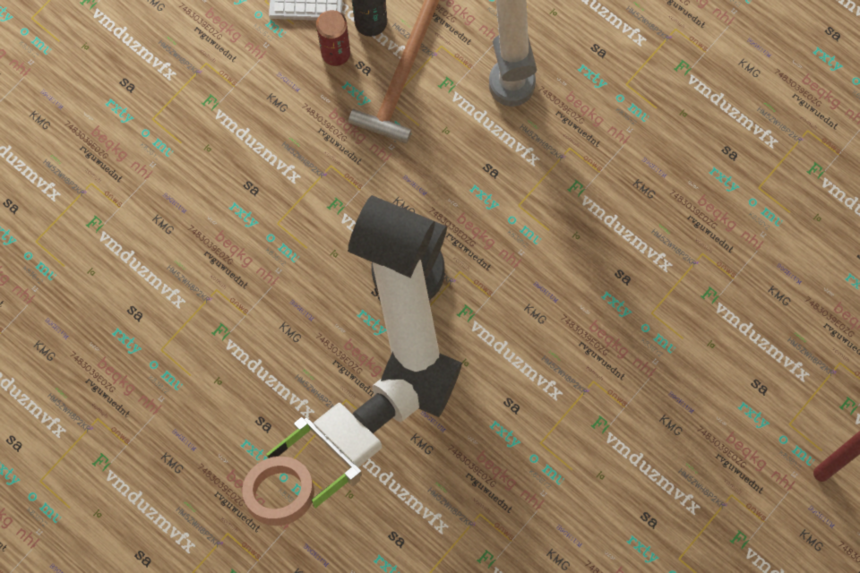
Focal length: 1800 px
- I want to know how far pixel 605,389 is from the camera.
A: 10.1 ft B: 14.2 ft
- A
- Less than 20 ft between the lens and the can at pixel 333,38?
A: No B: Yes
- B
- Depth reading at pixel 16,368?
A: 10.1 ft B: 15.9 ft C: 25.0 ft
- A
